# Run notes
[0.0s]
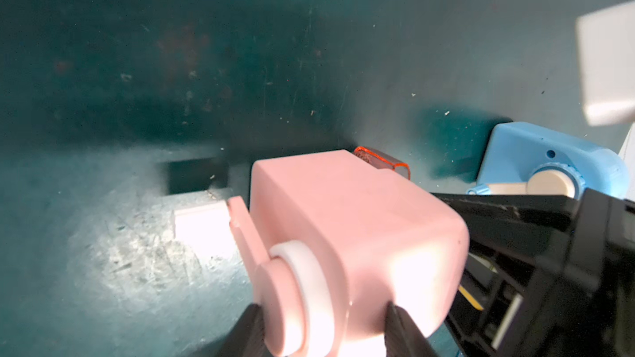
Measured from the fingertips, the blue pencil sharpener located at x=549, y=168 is 19.1 centimetres away.
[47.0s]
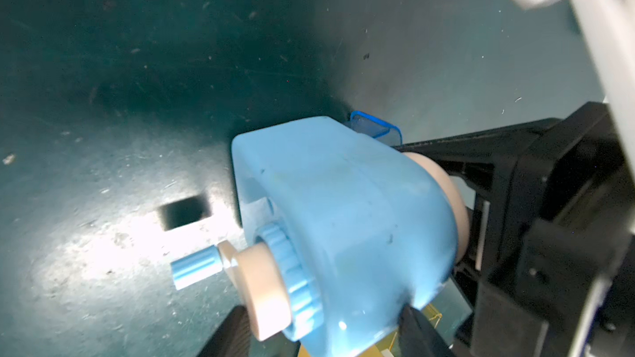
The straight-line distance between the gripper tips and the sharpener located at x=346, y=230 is 3.4 centimetres.
